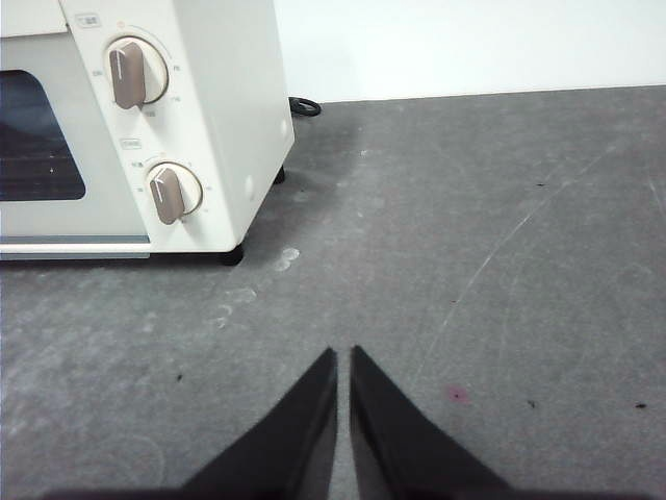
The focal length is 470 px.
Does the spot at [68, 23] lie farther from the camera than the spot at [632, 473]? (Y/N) Y
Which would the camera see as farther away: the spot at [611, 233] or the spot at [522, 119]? The spot at [522, 119]
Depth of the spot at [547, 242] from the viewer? About 35.9 cm
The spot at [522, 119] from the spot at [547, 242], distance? About 27.6 cm
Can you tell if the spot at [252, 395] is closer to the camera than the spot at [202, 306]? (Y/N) Y
